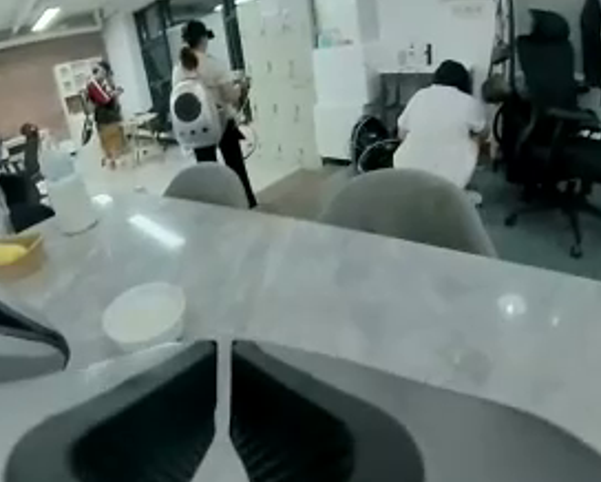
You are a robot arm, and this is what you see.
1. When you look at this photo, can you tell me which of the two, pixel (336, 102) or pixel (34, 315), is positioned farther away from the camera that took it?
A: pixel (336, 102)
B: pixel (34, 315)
A: pixel (336, 102)
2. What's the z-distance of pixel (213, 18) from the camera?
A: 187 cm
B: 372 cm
B: 372 cm
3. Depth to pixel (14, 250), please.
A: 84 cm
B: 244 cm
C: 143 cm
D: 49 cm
D: 49 cm
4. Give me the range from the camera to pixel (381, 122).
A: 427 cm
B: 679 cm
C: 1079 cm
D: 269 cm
D: 269 cm
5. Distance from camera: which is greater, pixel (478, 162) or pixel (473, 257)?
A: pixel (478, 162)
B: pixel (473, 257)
A: pixel (478, 162)
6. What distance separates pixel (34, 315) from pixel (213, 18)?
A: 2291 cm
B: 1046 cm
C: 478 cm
C: 478 cm
